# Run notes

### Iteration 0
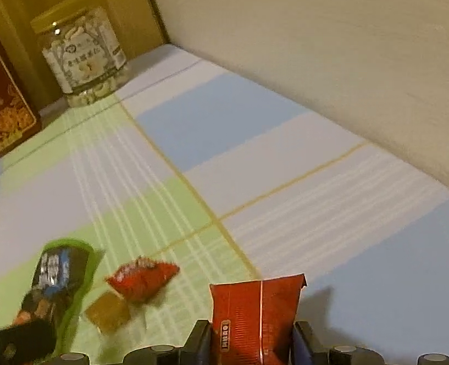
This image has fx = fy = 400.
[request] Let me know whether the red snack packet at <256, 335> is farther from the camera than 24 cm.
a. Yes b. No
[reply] b
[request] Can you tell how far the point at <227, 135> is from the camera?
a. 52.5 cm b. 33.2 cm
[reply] b
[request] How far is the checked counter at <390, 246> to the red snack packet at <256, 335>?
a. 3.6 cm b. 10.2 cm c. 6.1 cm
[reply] b

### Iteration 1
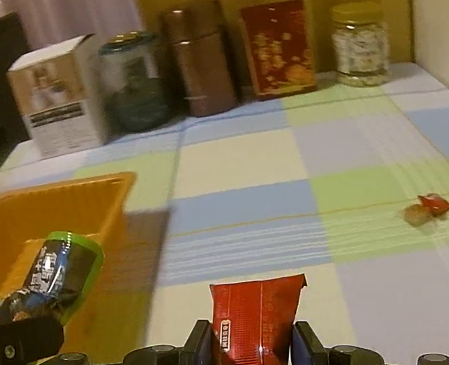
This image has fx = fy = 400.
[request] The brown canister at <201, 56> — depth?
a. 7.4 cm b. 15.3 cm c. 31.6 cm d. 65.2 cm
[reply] d

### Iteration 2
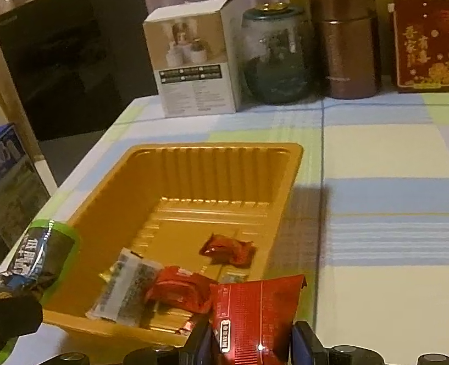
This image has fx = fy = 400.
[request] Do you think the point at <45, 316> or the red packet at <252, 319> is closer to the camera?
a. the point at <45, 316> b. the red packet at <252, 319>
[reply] b
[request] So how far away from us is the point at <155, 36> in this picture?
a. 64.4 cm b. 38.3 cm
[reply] a
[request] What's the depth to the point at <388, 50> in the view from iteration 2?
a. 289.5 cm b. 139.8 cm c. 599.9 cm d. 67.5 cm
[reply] d
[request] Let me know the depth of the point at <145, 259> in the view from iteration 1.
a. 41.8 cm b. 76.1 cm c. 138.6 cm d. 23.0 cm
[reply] a
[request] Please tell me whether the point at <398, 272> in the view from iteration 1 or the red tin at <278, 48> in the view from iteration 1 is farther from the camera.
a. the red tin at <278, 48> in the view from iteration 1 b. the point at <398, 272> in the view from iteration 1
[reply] a
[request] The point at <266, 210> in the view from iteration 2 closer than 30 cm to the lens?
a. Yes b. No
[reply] b
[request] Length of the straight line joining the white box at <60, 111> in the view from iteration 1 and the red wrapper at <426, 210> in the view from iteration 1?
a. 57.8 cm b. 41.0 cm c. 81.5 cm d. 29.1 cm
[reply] a
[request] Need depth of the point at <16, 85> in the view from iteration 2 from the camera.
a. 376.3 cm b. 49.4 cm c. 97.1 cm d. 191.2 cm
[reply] c
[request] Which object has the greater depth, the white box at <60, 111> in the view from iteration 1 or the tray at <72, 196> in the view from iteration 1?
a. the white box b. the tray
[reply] a
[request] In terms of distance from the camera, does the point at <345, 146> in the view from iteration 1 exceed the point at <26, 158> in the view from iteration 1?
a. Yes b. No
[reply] b
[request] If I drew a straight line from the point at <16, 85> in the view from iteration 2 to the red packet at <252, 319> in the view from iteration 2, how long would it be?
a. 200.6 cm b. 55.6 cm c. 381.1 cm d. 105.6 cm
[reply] d
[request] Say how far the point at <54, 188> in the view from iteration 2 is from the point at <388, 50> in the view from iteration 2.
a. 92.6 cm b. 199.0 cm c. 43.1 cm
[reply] a
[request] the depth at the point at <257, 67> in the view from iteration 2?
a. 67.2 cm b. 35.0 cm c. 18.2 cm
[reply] a
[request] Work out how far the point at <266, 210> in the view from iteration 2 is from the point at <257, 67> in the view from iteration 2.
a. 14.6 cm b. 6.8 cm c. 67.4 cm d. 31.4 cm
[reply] d
